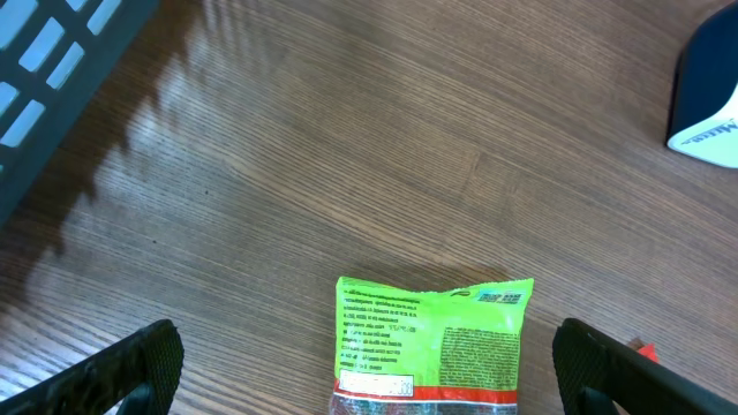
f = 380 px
**Question:** fingertips to the green packet under 30 centimetres?
(A) No (B) Yes
**Answer:** B

